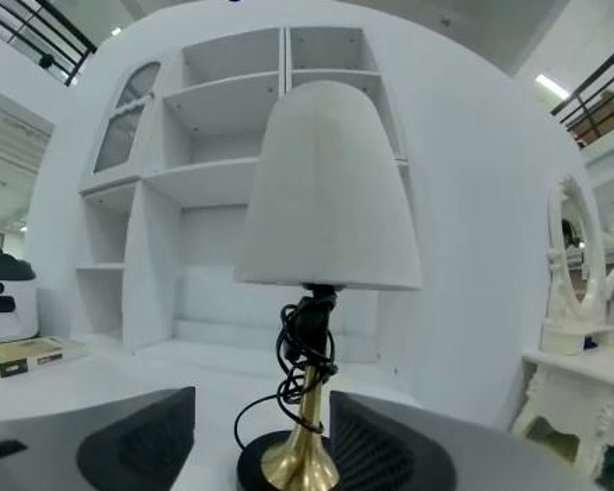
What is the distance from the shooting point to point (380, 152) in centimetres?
15.3

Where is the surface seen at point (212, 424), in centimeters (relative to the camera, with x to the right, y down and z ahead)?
(-12.7, 26.1, 21.7)

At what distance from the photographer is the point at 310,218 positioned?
13.6cm

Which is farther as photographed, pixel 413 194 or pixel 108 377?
pixel 413 194

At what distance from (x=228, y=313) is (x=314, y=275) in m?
0.64

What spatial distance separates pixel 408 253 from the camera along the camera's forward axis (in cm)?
13.1

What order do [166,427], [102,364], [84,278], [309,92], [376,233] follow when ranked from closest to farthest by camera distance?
[166,427], [376,233], [309,92], [102,364], [84,278]

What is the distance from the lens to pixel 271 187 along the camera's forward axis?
132 mm

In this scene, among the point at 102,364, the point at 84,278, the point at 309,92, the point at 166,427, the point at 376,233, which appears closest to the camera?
the point at 166,427

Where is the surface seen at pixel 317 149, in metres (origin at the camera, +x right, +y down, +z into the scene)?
(0.009, -0.066, 0.146)

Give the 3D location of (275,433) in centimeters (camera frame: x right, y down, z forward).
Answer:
(-2.7, 22.9, 19.5)

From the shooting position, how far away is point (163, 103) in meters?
0.57

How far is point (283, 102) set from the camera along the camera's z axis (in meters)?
0.17

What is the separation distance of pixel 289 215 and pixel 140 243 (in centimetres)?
57.5

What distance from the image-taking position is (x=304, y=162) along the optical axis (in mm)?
145

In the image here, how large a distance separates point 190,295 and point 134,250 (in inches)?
10.87

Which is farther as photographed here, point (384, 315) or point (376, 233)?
point (384, 315)

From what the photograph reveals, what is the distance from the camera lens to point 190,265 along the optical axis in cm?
68.9

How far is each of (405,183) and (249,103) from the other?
56.3 cm

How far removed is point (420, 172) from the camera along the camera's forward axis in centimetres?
46.0

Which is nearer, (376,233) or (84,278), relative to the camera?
(376,233)

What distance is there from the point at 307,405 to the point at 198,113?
906 millimetres

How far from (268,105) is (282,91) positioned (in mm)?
167
